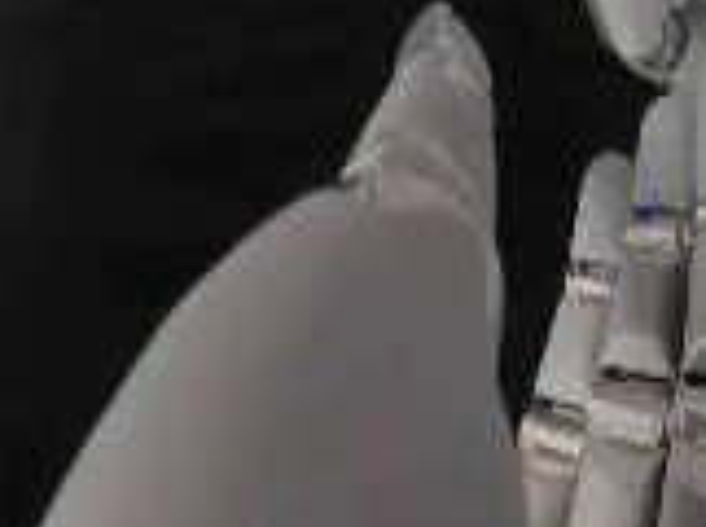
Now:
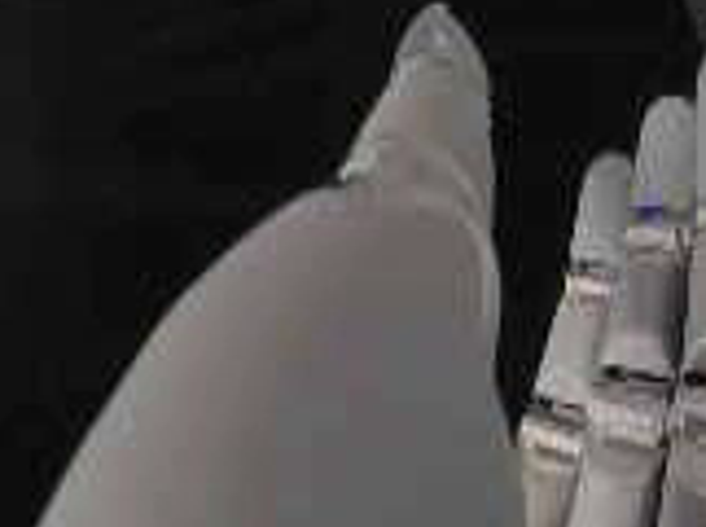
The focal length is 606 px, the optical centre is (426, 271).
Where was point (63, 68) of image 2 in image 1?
[90, 88]
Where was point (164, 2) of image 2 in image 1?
[193, 28]
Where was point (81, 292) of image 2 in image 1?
[103, 316]
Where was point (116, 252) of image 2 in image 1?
[139, 278]
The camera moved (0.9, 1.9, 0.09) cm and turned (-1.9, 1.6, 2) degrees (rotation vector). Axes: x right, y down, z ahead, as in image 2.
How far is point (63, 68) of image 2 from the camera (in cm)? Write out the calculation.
Match in image 1: (90, 88)
Lens distortion: too large to triangulate
Depth by eye ≈ 100.9 cm
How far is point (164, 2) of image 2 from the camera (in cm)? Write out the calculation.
Match in image 1: (193, 28)
Lens distortion: too large to triangulate
Depth by eye ≈ 103.0 cm
